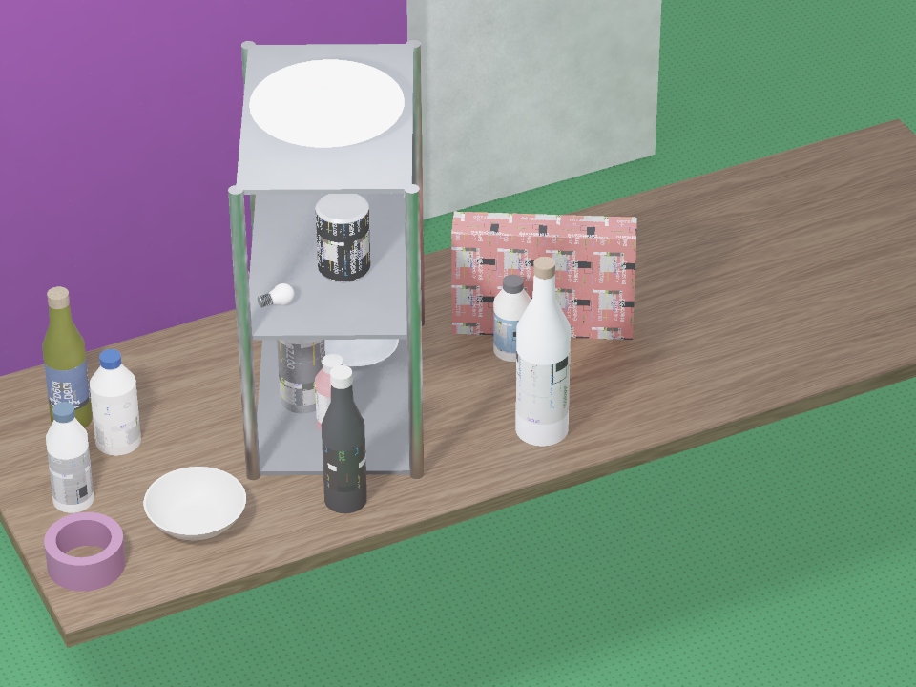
- lens-to-point at column 719, row 593 distance (feet): 16.9
- the bottle at column 66, row 359 depth estimate (feet): 14.4
- depth to the point at column 94, row 572 (feet): 13.8
- depth of the point at column 411, row 453 (feet): 14.4
